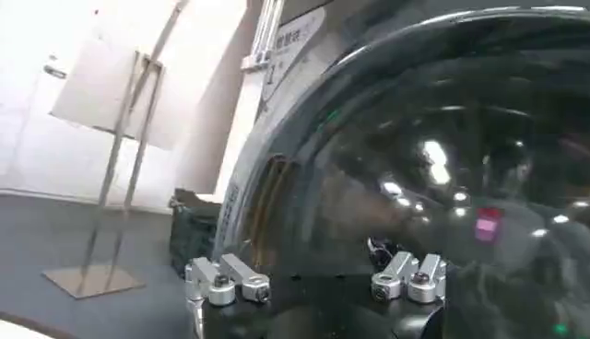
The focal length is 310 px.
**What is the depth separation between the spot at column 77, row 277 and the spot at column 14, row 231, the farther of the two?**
Around 0.37 meters deeper.

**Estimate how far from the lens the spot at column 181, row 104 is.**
1.53 meters from the camera.

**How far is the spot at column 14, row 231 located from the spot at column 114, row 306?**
It comes to 1.05 meters.

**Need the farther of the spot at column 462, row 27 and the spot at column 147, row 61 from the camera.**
The spot at column 147, row 61, by depth.

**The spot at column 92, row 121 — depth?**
1.30 meters from the camera.

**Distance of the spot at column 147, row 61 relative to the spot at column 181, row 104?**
About 0.25 meters, straight-line.

